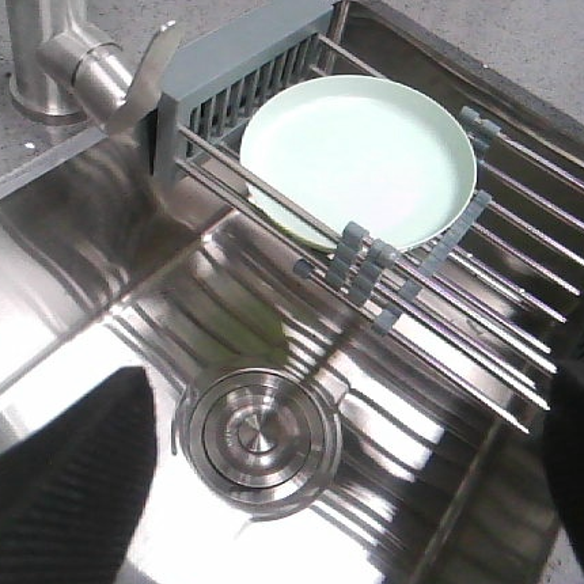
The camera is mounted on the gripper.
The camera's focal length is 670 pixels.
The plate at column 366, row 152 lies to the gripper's right.
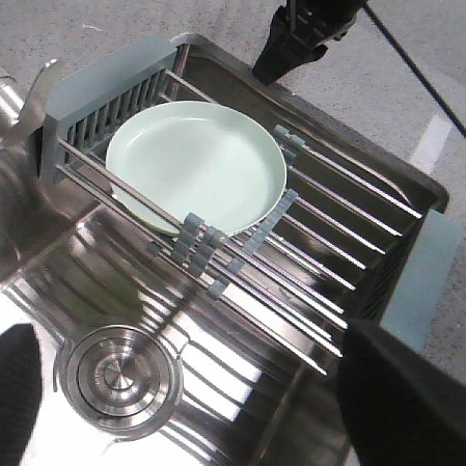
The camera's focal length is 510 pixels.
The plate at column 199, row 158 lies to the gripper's right.
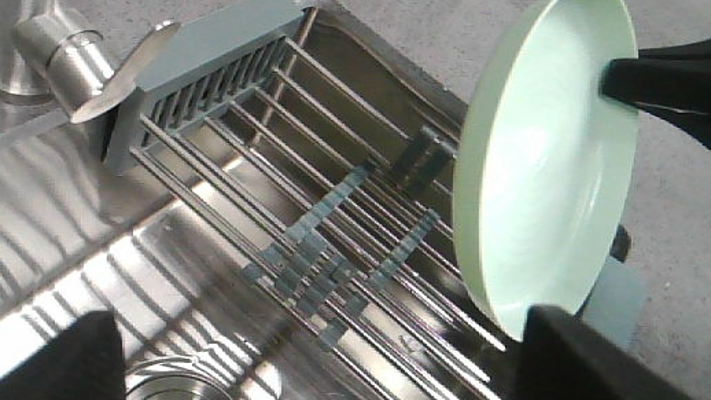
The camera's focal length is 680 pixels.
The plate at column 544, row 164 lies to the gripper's right.
